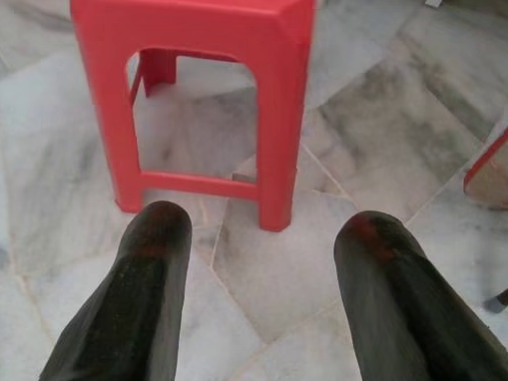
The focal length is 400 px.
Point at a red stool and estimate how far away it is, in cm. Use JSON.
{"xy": [254, 21], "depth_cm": 40.6}
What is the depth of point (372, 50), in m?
0.997
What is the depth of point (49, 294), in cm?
72.0
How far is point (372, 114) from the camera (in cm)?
91.4
